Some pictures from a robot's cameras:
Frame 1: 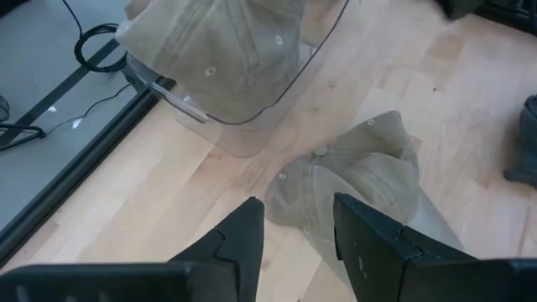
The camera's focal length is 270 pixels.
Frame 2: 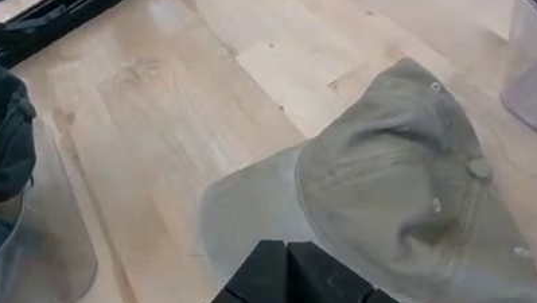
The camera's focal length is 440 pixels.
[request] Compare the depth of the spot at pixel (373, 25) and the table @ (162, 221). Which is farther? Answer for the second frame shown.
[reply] spot at pixel (373, 25)
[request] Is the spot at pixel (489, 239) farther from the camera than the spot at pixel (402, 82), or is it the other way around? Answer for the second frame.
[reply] spot at pixel (402, 82)
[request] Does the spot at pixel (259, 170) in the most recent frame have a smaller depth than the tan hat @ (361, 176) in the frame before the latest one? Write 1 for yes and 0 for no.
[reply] 0
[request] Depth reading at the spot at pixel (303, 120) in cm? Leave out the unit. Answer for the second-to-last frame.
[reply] 38.1
